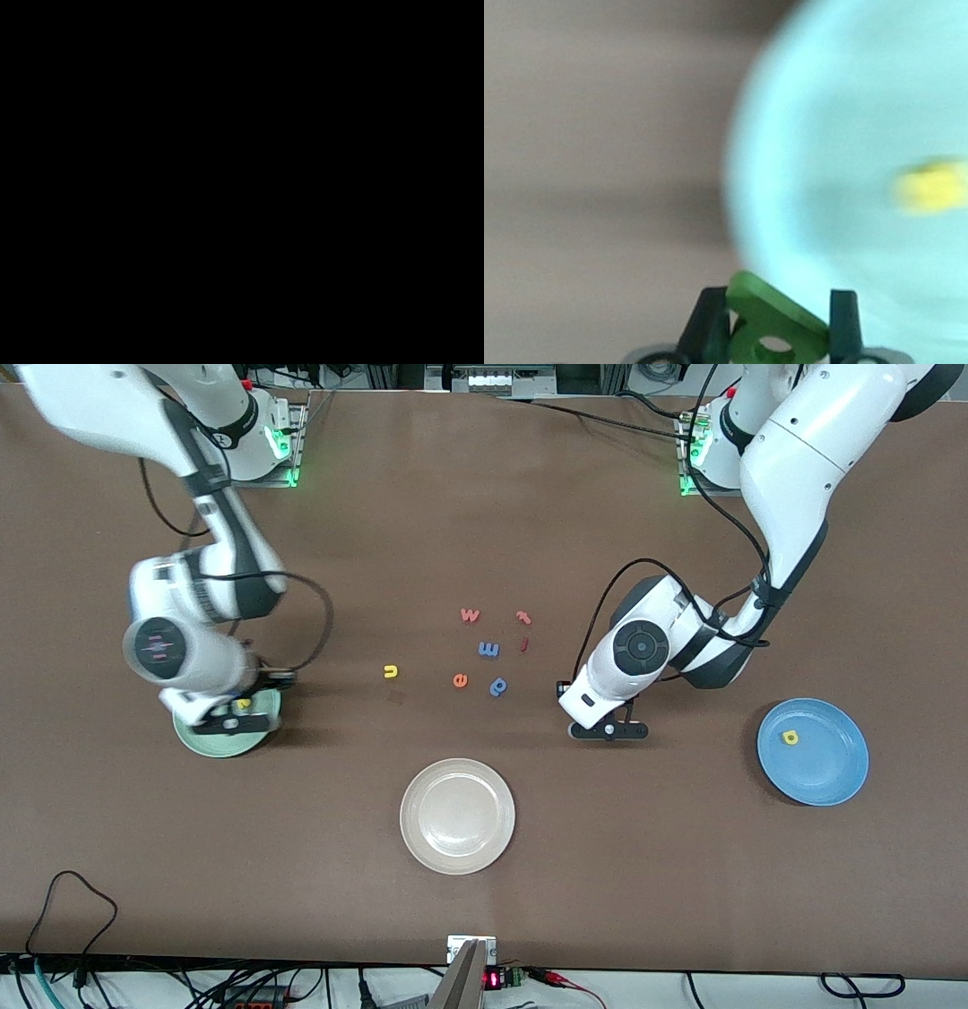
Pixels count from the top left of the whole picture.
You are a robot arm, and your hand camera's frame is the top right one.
### Compute the depth of the yellow letter at (x=938, y=187) in camera coordinates. (in millimeters) No need to be exact. Reply in plain English.
Along the camera's viewing axis, the yellow letter at (x=938, y=187) is 216 millimetres out.

### What depth does the camera see the surface at (x=651, y=221) at in millimeters? No need to be exact. Reply in plain English.
The surface at (x=651, y=221) is at a depth of 251 millimetres.

### Estimate the distance from the camera to the surface at (x=931, y=24). (in millimeters) No need to be exact. Reply in plain English.
The surface at (x=931, y=24) appears at a camera distance of 195 millimetres.

### Is the surface at (x=955, y=88) less than 500 millimetres from the camera? Write 1 for yes and 0 for no.
1

